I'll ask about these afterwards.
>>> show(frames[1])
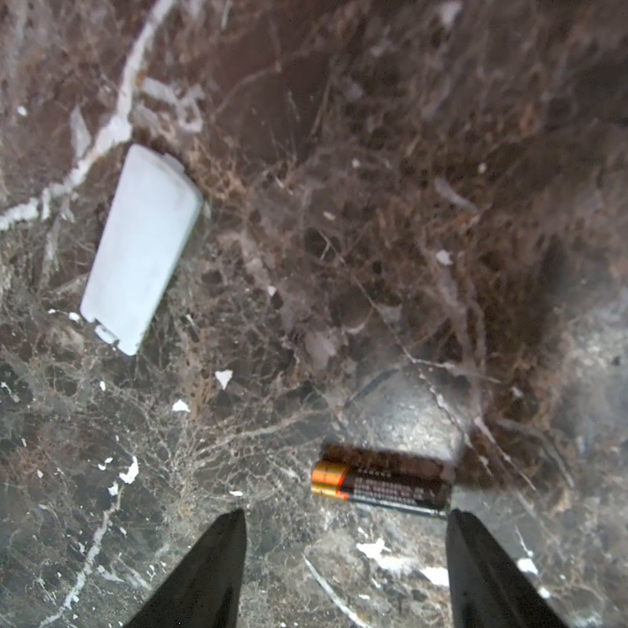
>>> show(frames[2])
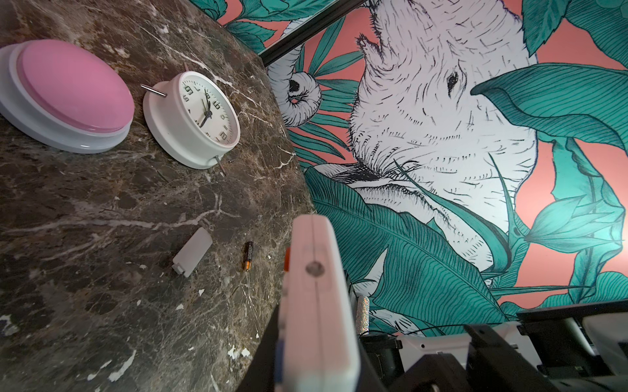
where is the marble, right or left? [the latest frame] left
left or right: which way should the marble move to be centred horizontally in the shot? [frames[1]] left
